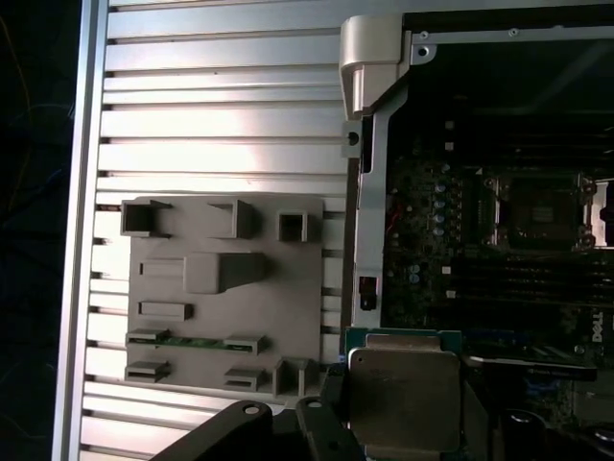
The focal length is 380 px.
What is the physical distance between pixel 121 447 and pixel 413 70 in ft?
1.49

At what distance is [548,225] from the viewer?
0.34 metres

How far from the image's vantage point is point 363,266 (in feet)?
0.73

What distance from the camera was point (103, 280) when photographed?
0.42m

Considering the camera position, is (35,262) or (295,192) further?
(35,262)

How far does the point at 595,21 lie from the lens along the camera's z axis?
0.21 meters

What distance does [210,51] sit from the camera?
0.40 metres

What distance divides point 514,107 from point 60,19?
1.66 m

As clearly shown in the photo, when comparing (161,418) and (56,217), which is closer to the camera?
(161,418)

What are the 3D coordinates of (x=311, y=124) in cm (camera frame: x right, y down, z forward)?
(0.6, -11.5, 38.7)

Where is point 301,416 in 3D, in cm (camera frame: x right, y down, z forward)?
(-0.1, 4.9, 10.4)

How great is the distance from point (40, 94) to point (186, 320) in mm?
1442

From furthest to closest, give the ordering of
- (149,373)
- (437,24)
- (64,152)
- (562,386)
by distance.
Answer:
1. (64,152)
2. (149,373)
3. (562,386)
4. (437,24)

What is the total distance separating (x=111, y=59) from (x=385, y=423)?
1.500 ft

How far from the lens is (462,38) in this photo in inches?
8.66

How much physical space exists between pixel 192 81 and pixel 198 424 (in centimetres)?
36.2

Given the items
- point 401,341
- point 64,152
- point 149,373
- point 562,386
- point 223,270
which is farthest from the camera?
point 64,152

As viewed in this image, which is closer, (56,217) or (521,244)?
(521,244)

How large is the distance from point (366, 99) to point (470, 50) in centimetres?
7.1

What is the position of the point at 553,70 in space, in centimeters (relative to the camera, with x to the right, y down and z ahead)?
(17.5, -11.8, 26.5)

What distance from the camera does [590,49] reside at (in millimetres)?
238

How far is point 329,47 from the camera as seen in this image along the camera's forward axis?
0.38m

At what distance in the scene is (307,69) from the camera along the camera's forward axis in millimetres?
386
